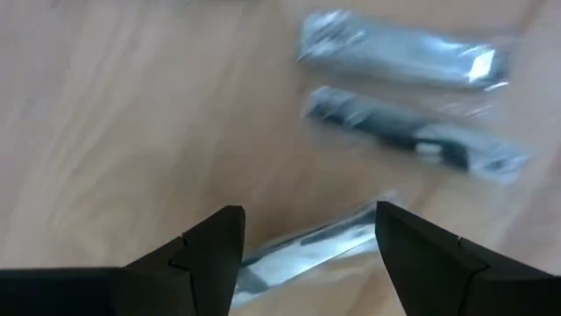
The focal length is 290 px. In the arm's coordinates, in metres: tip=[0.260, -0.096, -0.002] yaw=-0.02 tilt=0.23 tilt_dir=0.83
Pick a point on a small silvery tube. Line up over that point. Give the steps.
Small silvery tube: at (450, 145)
Spot straight below the gripper: (305, 205)
Gap right in the picture ≈ 0.055 m
Gap up in the picture ≈ 0.025 m
Picture right, in the arm's axes = (cos(yaw), sin(yaw)) = (cos(-0.02), sin(-0.02)) = (1.000, -0.020)
Picture up, in the arm's axes = (-sin(yaw), cos(yaw)) = (0.020, 1.000)
Move = gap right · picture right + gap up · picture up = 0.055 · (1.000, -0.020) + 0.025 · (0.020, 1.000) = (0.056, 0.024) m
New position = tip + move = (0.260, -0.096) + (0.056, 0.024) = (0.316, -0.072) m
Length of the move = √(0.056² + 0.024²) = 0.061 m
Lined up already (within 0.02 m)? 0.061 ≥ 0.02, so no
